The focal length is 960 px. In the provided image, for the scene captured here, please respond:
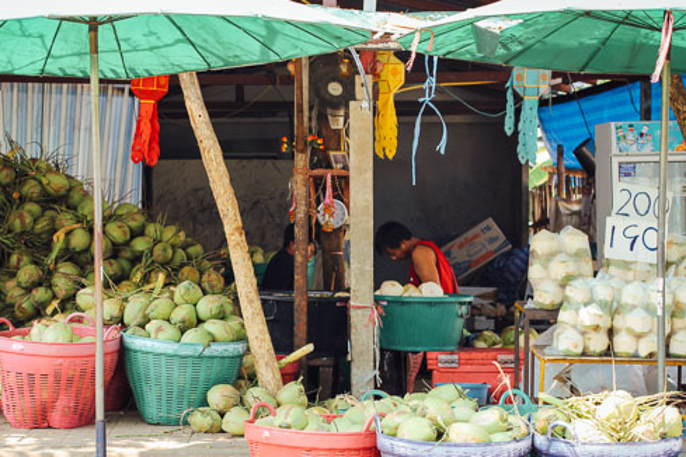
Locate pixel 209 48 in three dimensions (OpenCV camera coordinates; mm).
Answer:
(-729, -986, 5261)

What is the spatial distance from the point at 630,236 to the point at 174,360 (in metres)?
2.96

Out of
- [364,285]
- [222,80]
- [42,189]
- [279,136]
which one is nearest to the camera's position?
[364,285]

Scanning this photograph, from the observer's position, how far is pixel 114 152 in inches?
379

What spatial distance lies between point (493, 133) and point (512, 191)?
0.85m

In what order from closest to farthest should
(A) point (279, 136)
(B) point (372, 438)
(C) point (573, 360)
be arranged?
(B) point (372, 438) → (C) point (573, 360) → (A) point (279, 136)

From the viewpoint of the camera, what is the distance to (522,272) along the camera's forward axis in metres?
11.2

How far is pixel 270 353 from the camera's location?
5.98 metres

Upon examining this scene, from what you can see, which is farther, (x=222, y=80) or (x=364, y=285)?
(x=222, y=80)

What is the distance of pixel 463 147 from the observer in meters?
13.5

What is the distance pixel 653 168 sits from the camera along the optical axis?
23.9 ft

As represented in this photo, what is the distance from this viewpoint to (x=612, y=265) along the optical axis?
250 inches

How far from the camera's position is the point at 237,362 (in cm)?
611

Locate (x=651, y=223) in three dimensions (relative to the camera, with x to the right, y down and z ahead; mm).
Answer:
(1926, -29, 6103)

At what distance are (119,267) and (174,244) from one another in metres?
0.55

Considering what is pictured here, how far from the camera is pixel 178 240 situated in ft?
26.2

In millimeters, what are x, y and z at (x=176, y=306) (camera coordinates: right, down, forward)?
(-1108, 517, 6331)

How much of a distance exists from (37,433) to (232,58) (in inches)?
101

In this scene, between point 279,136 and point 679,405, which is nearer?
point 679,405

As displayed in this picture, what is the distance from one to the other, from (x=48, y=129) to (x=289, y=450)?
5.90m

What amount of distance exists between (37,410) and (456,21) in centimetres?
344

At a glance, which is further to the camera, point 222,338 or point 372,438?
point 222,338

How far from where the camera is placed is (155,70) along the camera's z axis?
5661 millimetres
